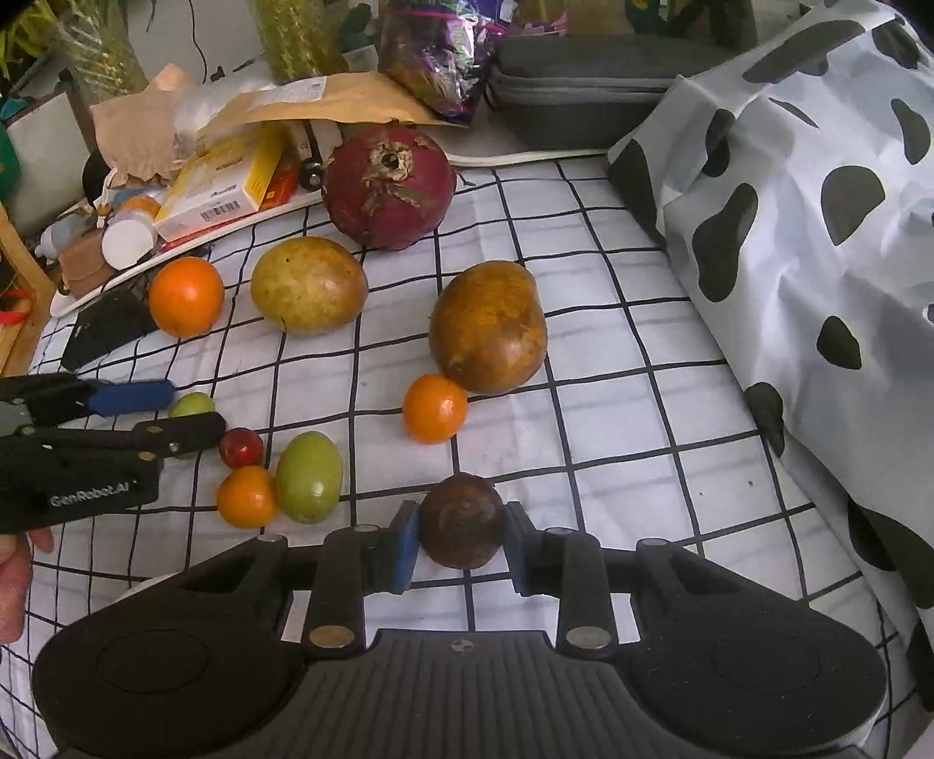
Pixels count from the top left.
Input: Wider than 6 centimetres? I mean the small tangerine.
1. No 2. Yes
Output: 1
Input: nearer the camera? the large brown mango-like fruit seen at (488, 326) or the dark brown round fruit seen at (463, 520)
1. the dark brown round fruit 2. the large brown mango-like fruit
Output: 1
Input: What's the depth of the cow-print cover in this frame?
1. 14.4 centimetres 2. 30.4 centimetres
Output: 1
